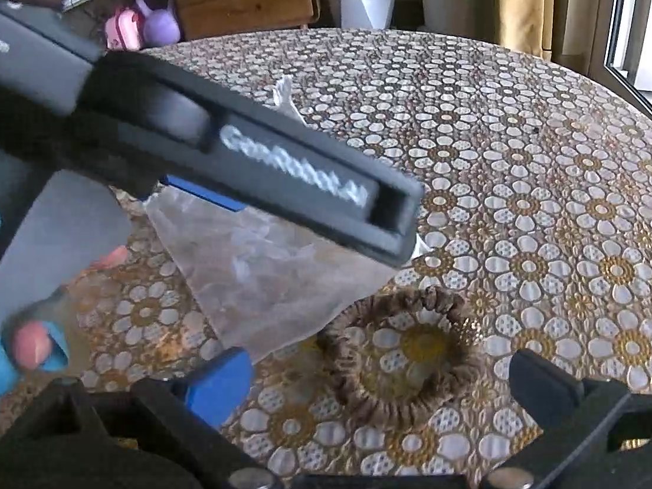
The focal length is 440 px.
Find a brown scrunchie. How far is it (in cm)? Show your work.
Position in the image: (449, 383)
Opposite edges: (330, 381), (473, 336)
Apparent size = sqrt((473 - 330)^2 + (381 - 336)^2) = 150 px
Real size: about 6.1 cm
Distance from the camera = focal length * real size / apparent size = 440 * 6.1 / 150 = 17.9 cm
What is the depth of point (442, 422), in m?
0.17
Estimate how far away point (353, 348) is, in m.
0.18
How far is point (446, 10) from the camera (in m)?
1.43
